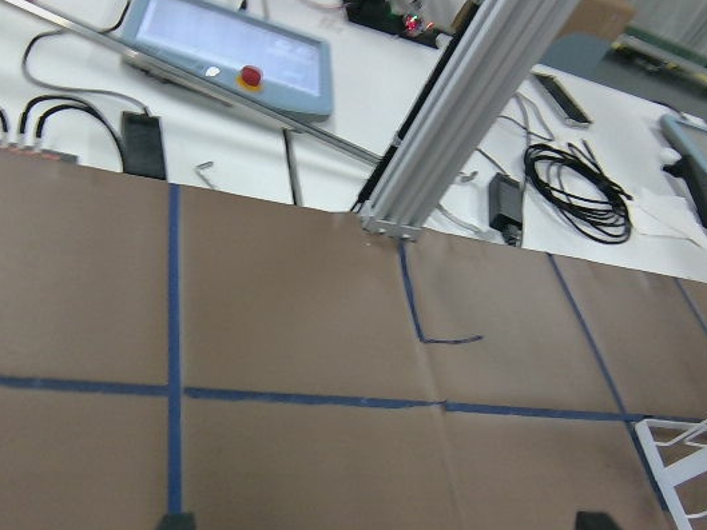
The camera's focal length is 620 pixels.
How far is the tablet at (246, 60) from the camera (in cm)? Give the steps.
Real size ~ 27.3 cm
Endpoints: (125, 19), (332, 89)
Size in the image = sqrt((332 - 125)**2 + (89 - 19)**2) = 219 px
Depth = focal length * real size / size in the image = 620 * 27.3 / 219 = 77.3 cm
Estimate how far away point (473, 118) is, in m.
0.536
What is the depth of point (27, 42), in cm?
63.9
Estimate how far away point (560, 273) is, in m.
0.707
